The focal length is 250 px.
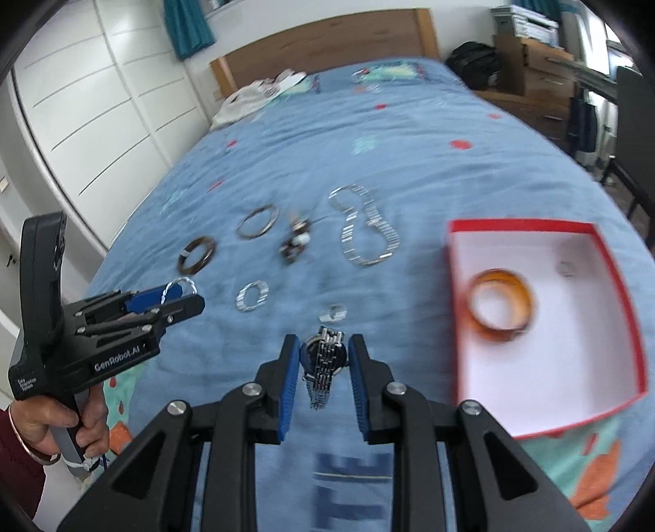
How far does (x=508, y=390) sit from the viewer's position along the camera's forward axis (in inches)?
5.84

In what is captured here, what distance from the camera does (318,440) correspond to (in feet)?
0.57

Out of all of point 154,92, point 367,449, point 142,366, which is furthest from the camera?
point 154,92

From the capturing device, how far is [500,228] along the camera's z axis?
0.22m

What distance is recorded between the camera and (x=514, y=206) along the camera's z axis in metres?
0.26

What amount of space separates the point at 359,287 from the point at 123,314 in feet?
0.75

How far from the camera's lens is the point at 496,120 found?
0.47 meters

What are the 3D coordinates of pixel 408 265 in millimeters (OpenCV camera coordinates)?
(86, -10, 246)

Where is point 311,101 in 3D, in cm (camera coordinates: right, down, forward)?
(-5.5, -76.9, 91.8)

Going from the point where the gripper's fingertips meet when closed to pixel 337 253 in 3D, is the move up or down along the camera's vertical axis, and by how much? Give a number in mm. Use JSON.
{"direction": "up", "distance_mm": 62}

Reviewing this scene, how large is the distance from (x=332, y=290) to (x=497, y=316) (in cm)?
16.7

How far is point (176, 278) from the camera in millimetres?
354

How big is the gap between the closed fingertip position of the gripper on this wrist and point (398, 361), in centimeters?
9.5

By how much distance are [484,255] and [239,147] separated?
766mm

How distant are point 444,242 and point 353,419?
202 millimetres

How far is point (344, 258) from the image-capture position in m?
0.28

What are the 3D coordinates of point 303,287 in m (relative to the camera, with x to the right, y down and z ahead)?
(-0.022, 0.013, 0.270)

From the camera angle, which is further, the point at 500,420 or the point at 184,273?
the point at 184,273

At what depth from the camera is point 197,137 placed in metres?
1.55

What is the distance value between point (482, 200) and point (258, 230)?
1.058ft

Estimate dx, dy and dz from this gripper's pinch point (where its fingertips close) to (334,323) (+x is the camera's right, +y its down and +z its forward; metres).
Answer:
(0.009, 0.008, 0.102)

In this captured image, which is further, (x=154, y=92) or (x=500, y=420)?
(x=154, y=92)

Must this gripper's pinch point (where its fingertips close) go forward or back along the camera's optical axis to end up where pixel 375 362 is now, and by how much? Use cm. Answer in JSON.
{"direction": "back", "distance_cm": 3.3}

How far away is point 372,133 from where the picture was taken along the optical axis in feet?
1.67

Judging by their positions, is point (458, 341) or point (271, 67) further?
point (271, 67)

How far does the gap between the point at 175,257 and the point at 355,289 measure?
33.1 cm

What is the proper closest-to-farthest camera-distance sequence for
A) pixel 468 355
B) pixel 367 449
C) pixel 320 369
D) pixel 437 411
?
pixel 437 411 → pixel 320 369 → pixel 367 449 → pixel 468 355
